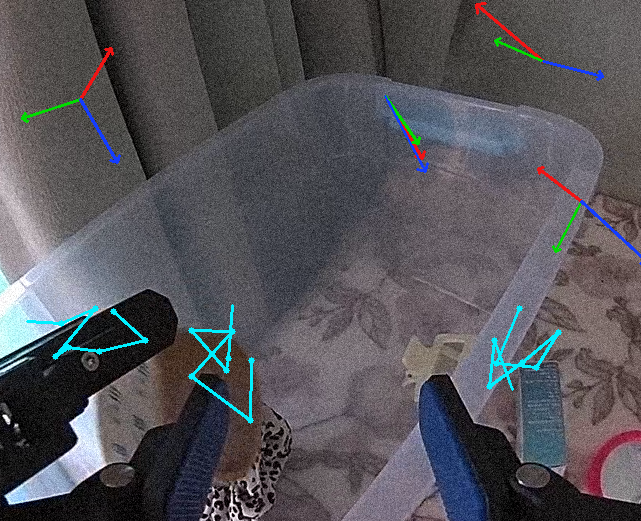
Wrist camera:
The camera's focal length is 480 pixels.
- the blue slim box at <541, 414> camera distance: 234 millimeters
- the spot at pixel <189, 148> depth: 276 millimeters
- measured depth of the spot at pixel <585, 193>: 192 millimeters
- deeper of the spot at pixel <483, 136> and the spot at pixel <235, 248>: The spot at pixel <235, 248>
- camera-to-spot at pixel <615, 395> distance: 273 millimeters
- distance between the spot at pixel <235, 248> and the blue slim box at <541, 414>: 221 millimeters
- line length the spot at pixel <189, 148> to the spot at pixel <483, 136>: 178 millimeters
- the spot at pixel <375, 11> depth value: 402 millimeters
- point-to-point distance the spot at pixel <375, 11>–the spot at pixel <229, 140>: 228 millimeters
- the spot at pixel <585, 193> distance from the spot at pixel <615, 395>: 170 millimeters
